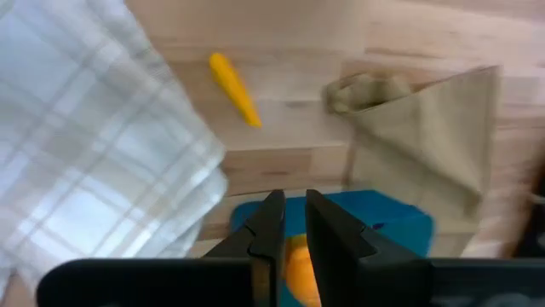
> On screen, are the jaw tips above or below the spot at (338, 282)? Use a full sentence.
The jaw tips appear above the spot at (338, 282) in the image.
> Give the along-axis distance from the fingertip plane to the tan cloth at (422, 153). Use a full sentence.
For the fingertips to be even with the tan cloth at (422, 153), the arm must advance 17.6 cm.
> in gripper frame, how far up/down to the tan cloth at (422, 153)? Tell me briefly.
Shift 4.0 cm down.
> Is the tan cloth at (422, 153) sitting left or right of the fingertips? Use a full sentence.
To center on the tan cloth at (422, 153), the arm must translate right.
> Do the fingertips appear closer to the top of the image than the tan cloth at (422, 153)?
No.
